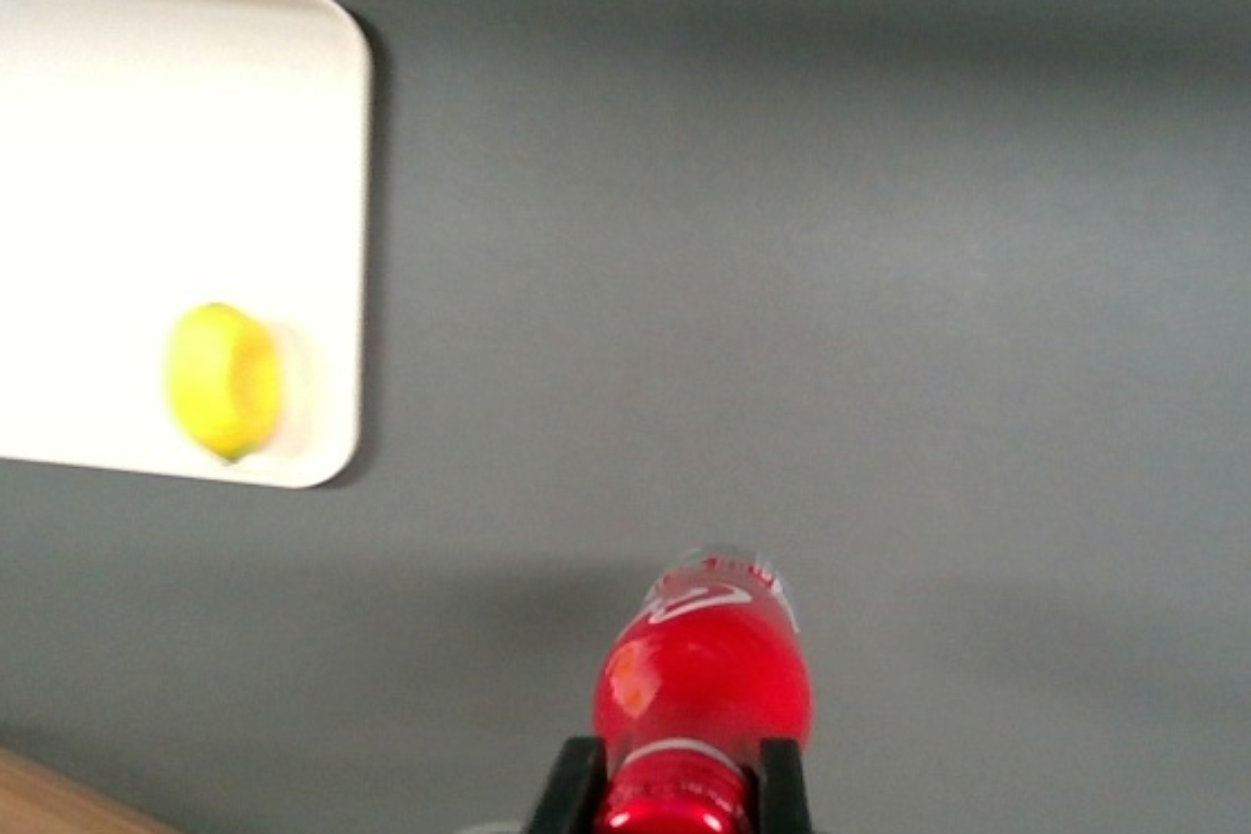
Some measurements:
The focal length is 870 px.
Q: camera to the tray at (131, 173) distance pls
Roughly is fine.
A: 19 in.
Q: What's your best estimate of how long the lemon at (223, 380) is? Roughly is fine.
A: 3 in.
